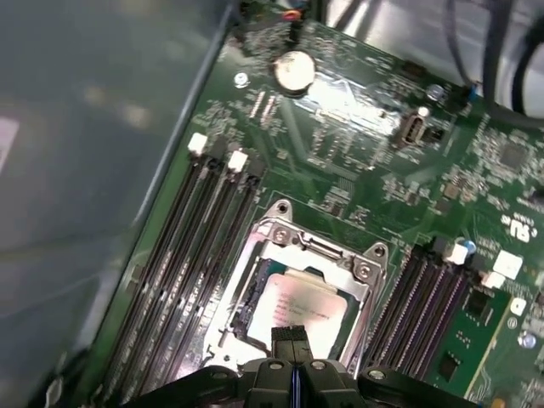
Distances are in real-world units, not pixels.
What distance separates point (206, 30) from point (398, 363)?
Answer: 19.1 centimeters
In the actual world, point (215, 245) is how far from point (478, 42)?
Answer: 18.5 centimeters
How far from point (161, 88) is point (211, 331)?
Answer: 12.2 centimeters
